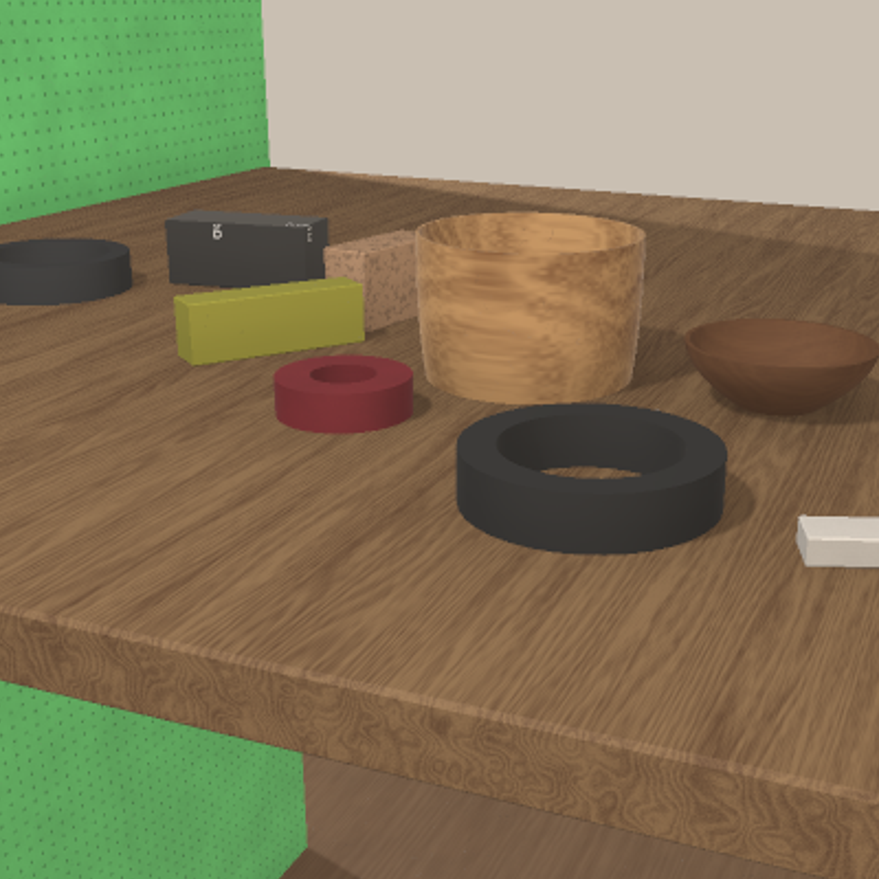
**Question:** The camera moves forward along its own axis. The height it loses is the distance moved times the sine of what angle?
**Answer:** approximately 19°

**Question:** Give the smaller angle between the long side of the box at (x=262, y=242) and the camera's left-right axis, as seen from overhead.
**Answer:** approximately 17°

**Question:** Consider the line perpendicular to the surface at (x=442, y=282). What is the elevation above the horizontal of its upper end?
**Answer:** approximately 1°

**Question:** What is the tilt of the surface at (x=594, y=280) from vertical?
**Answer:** approximately 1°

